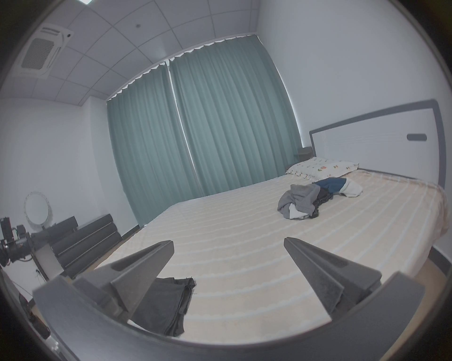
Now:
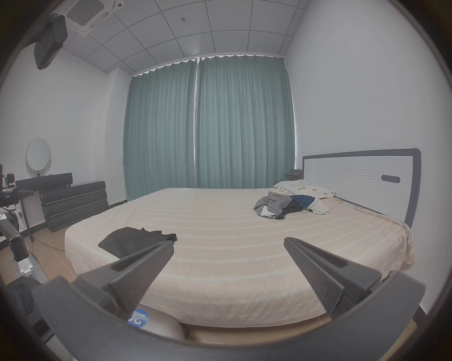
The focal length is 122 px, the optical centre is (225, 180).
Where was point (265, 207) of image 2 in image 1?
[292, 206]
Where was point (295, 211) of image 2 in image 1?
[326, 200]
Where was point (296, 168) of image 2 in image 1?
[304, 145]
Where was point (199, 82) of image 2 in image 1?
[175, 84]
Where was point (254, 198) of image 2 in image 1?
[272, 194]
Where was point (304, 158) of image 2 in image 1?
[311, 133]
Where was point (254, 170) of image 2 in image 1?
[260, 160]
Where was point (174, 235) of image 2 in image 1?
[191, 279]
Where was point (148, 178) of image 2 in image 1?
[153, 198]
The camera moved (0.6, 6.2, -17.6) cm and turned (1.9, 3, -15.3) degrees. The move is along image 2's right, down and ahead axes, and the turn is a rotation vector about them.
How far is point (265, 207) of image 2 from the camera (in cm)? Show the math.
Same point in image 1: (292, 206)
Lens distortion: too large to triangulate
Depth by eye ≈ 75.6 cm
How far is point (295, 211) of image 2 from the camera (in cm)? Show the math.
Same point in image 1: (326, 200)
Lens distortion: too large to triangulate
Depth by eye ≈ 76.5 cm
